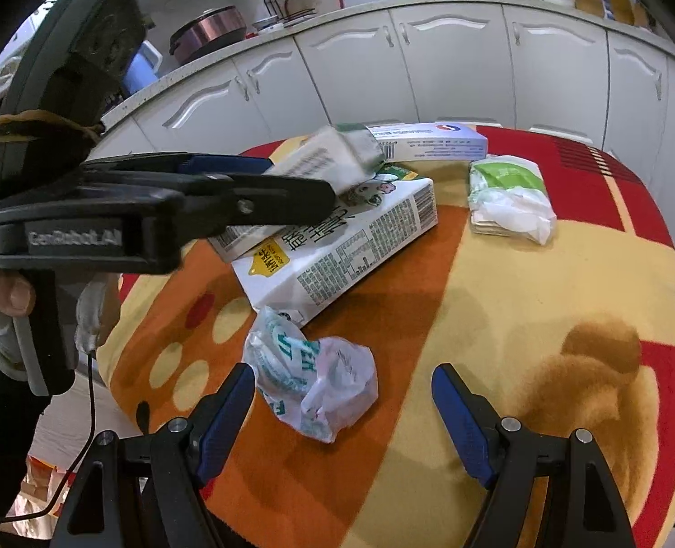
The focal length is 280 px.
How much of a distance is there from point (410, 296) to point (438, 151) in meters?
0.097

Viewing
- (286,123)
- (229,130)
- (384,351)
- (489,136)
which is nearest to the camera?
(384,351)

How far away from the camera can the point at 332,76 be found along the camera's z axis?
1069 mm

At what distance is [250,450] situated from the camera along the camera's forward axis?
0.116 meters

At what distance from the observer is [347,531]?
80mm

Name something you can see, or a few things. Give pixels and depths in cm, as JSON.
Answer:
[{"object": "white milk carton", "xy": [337, 250], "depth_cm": 13.4}, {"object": "crumpled plastic wrapper", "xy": [314, 381], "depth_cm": 10.2}]

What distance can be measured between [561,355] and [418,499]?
0.301 feet

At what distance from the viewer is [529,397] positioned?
3.61 inches

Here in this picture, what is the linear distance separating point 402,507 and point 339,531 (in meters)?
0.030

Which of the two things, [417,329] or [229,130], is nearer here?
[417,329]

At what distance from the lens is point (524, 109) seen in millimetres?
841

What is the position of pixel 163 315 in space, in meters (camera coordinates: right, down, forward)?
(-0.157, 0.035, 0.215)

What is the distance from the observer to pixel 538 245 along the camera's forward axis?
134 millimetres

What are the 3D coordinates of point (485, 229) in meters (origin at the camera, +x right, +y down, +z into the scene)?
(0.088, -0.028, 0.150)

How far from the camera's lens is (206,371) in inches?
6.23

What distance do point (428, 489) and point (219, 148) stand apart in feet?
3.007

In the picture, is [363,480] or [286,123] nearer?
[363,480]

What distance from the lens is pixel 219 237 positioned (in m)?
0.140
